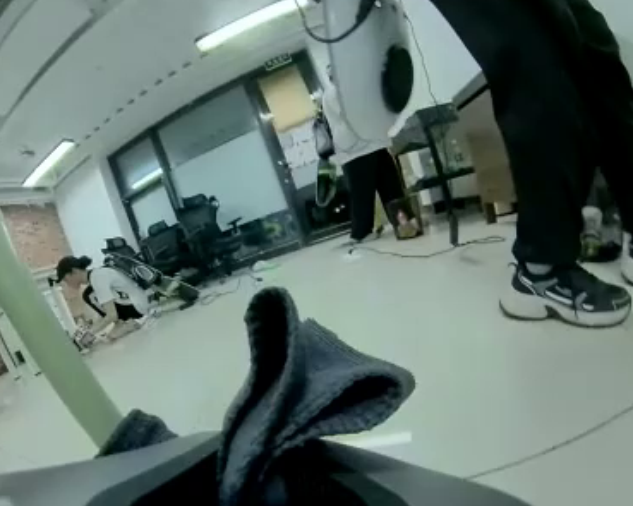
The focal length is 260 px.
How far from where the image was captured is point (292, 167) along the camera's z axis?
11.209ft

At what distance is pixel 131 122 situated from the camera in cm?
320.7

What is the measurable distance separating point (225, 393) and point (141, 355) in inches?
27.69

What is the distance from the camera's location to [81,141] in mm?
2908

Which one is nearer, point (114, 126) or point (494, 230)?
point (494, 230)

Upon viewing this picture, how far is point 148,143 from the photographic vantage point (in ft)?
11.384

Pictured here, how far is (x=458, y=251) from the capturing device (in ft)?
3.490

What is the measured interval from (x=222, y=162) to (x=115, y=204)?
1840 millimetres

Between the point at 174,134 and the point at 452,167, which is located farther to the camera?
the point at 174,134

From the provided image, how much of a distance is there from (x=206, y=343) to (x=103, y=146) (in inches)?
172.55

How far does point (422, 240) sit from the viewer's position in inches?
59.72

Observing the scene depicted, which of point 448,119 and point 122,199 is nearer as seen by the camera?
point 448,119

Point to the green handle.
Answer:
[26, 309]

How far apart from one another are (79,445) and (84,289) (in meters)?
1.503

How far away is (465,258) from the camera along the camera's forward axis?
938mm

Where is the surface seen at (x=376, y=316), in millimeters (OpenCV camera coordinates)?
(158, 158, 661)

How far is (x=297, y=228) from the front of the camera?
3.496 meters

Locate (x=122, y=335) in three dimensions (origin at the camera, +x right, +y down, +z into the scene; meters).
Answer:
(-1.357, 0.541, 1.436)
